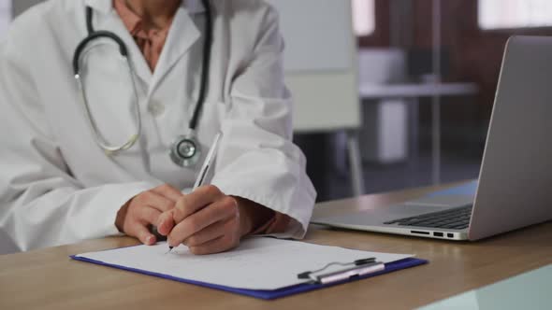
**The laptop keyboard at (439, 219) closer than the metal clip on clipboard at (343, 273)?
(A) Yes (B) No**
B

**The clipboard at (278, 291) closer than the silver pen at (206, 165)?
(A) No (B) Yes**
B

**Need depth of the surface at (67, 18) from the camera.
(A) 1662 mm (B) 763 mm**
A

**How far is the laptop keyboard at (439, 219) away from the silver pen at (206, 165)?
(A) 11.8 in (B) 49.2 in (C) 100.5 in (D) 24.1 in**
A

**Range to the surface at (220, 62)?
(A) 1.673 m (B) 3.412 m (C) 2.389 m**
A

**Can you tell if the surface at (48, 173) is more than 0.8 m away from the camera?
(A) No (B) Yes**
B

